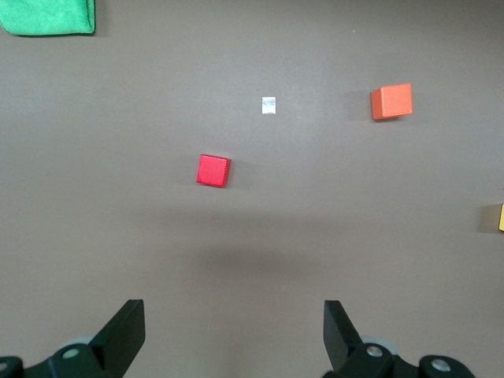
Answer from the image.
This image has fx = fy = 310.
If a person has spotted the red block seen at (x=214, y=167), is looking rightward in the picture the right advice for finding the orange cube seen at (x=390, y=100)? Yes.
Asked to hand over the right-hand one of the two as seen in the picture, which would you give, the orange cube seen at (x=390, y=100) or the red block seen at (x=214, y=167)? The orange cube.
